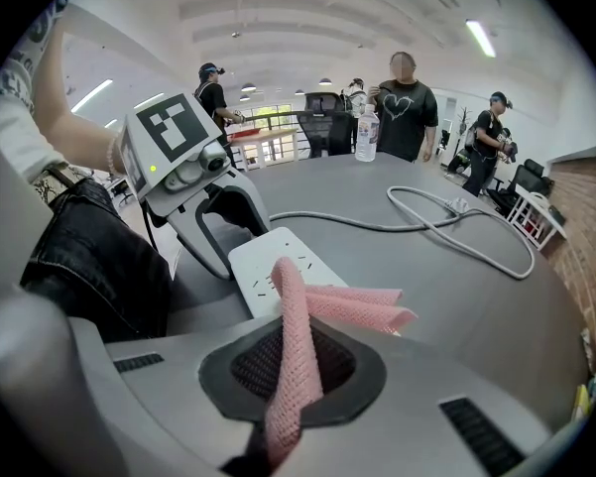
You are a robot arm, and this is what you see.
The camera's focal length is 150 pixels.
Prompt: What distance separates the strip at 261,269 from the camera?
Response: 15.1 centimetres

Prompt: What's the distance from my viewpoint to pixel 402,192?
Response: 31.7 centimetres

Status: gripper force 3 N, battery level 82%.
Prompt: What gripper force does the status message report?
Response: 3 N

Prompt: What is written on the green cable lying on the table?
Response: The cable on the table is not green; it is white or light grey.

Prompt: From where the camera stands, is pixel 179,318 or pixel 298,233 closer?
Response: pixel 179,318

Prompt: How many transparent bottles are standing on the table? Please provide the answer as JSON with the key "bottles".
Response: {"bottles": 1}

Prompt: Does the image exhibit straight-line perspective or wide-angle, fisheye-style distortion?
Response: Wide-angle, fisheye-style distortion

